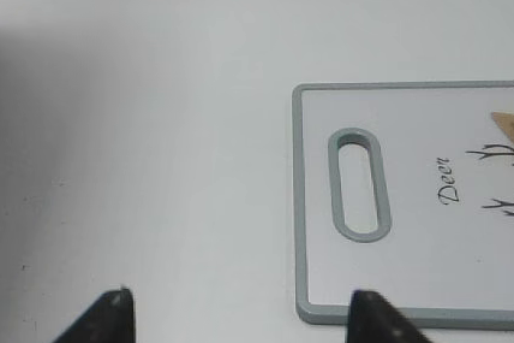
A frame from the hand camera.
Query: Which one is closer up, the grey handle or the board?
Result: The board.
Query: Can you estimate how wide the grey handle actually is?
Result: 4.0 centimetres.
